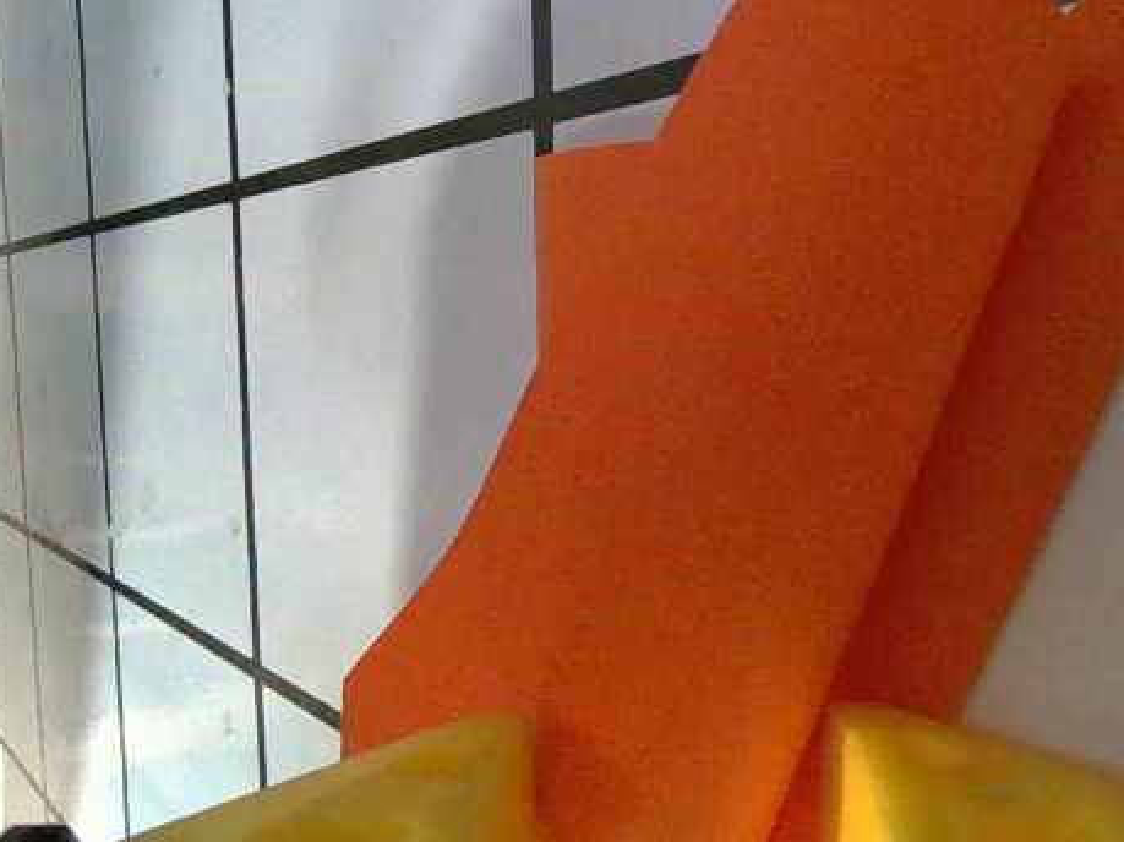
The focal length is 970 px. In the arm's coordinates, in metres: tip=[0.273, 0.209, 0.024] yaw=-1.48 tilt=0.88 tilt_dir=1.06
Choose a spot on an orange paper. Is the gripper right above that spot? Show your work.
Orange paper: at (801, 343)
Where the gripper would land: (686, 753)
Offset right in the image ≈ 0.013 m
Offset up in the image ≈ 0.040 m
Image right, in the arm's axes = (cos(yaw), sin(yaw)) = (cos(-1.48), sin(-1.48)) = (0.091, -0.996)
Image up, in the arm's axes = (-sin(yaw), cos(yaw)) = (0.996, 0.091)
Move = offset right × image right + offset up × image up = 0.013 × (0.091, -0.996) + 0.040 × (0.996, 0.091) = (0.041, -0.009) m
Goal = tip + move = (0.273, 0.209) + (0.041, -0.009) = (0.314, 0.200) m
Distance to move = √(0.041² + (-0.009)²) = 0.042 m
Lined up (within 0.02 m)? 0.042 ≥ 0.02, so no
